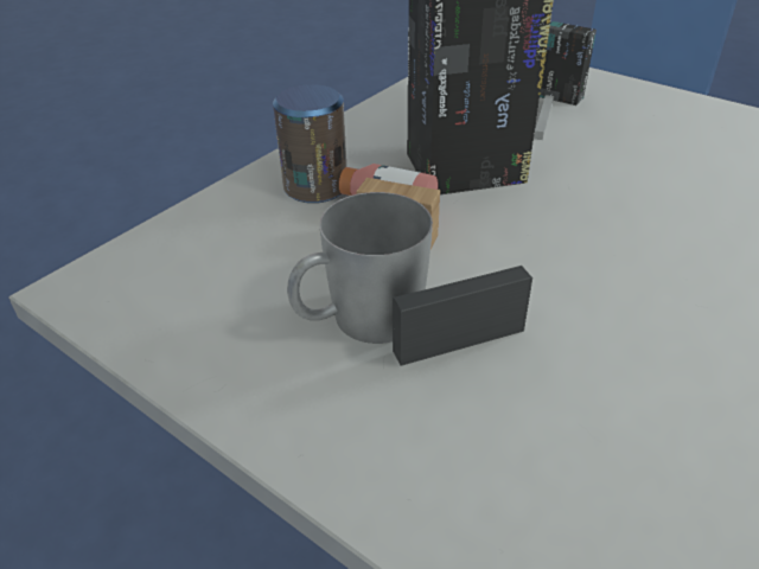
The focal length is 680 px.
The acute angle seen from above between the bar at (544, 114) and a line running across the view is 73°.
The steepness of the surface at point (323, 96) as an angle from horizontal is 0°.
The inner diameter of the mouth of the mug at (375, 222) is 8.9cm.
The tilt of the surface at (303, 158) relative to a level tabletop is 90°.
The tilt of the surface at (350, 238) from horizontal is 86°.
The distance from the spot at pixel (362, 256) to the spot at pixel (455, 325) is 10.1cm.
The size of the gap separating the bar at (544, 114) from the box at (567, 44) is 1.0cm.
